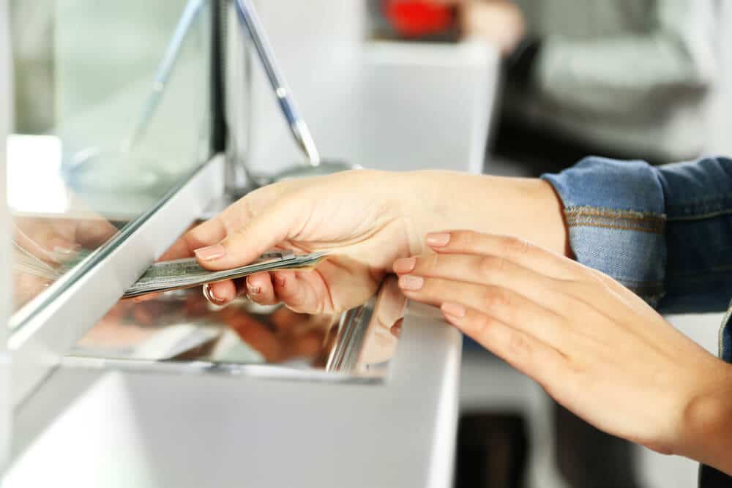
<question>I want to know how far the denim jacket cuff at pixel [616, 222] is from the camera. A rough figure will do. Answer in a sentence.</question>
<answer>The camera sees the denim jacket cuff at pixel [616, 222] at a depth of 71 centimetres.</answer>
